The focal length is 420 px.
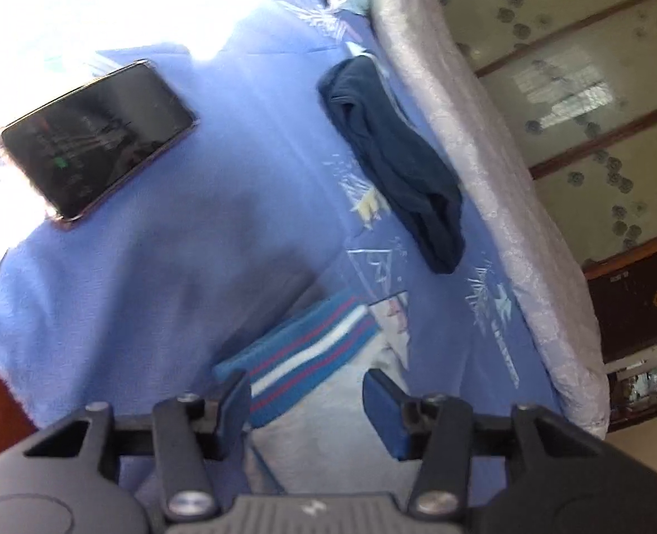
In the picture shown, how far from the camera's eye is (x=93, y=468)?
62mm

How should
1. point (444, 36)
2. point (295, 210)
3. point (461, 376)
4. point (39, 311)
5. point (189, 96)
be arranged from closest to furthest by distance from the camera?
1. point (39, 311)
2. point (189, 96)
3. point (295, 210)
4. point (461, 376)
5. point (444, 36)

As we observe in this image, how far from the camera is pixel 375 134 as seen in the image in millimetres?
507

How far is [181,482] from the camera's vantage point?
63 mm

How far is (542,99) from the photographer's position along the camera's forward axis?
1910 mm

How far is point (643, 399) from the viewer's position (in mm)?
2526

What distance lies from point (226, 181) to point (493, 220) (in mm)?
776

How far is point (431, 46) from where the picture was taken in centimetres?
109.1

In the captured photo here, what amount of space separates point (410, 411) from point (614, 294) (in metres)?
2.857

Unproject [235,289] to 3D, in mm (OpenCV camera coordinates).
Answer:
(-64, 15, 282)

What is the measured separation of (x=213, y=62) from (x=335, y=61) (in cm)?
30.3

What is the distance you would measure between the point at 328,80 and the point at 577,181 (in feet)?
6.722

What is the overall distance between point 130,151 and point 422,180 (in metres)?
0.405

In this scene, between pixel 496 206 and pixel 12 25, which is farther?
pixel 496 206

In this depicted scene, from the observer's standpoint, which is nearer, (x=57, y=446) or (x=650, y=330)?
(x=57, y=446)

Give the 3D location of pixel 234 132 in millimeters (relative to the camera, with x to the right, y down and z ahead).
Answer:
(-81, -119, 348)

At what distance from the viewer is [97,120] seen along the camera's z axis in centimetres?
22.8

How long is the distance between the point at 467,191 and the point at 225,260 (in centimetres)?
77.0

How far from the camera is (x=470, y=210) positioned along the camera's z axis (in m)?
0.889

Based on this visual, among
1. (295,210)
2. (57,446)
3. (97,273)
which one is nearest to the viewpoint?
(57,446)

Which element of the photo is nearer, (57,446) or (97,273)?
(57,446)

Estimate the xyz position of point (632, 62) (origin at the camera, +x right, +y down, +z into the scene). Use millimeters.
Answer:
(1635, -1115, 1589)

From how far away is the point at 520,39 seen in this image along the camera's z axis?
1806 mm
